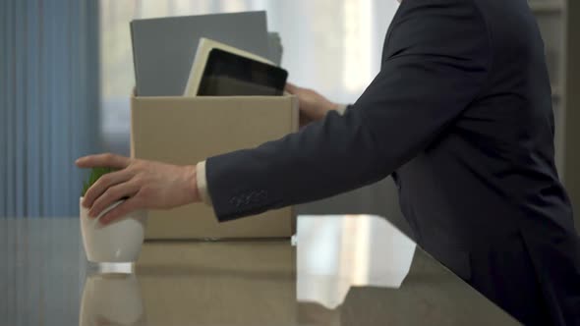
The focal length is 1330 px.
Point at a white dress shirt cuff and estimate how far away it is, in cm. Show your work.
Pixel: (203, 183)
Opposite edges: (200, 162), (206, 204)
Size in pixels = √((206 - 200)² + (204 - 162)²) = 42 px
True size ≈ 7.5 cm
Depth = focal length × true size / size in pixels = 1330 × 7.5 / 42 = 237.5 cm
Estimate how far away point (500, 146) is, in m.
2.460
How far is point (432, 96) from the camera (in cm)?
230.5
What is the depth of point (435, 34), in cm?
233.9
